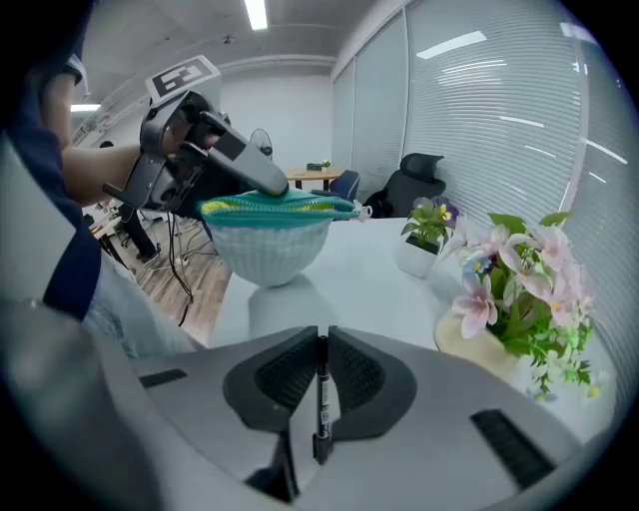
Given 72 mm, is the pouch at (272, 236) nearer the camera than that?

no

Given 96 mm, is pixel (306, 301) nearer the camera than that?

no

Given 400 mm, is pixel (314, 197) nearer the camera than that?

yes

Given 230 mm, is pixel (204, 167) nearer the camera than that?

yes

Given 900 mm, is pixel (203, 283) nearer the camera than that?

no

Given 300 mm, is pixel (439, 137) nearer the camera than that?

no

